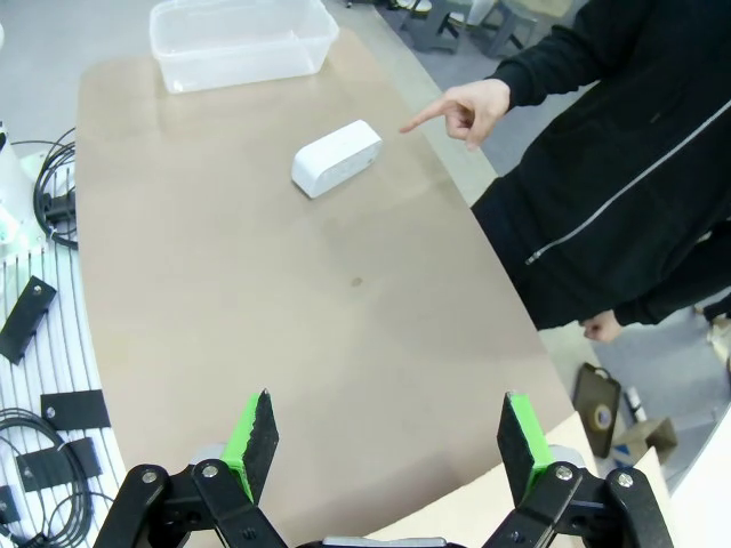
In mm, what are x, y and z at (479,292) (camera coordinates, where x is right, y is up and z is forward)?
(171, -12, 603)

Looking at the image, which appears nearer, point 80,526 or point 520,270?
point 80,526

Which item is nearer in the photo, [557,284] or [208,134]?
[208,134]

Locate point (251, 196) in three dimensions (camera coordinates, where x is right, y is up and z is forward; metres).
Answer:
(-0.163, 0.126, 0.573)

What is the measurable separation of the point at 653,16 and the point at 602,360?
1657 mm

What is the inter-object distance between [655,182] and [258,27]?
781 mm

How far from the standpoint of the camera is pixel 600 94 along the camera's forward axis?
20.32 inches

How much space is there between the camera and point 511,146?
7.031ft

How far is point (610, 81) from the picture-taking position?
498 mm

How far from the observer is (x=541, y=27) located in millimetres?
3195

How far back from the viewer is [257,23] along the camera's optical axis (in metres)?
0.715

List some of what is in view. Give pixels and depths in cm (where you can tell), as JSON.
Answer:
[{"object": "clear plastic bin", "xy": [242, 42]}, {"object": "plain white rectangular clock", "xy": [336, 158], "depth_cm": 55.1}]

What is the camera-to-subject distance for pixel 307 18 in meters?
0.706

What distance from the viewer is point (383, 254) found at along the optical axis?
0.588 meters

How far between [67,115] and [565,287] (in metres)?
2.174

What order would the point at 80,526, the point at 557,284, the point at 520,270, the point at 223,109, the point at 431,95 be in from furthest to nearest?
the point at 431,95 → the point at 520,270 → the point at 557,284 → the point at 223,109 → the point at 80,526

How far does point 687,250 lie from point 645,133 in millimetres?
183

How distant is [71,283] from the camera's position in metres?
0.585
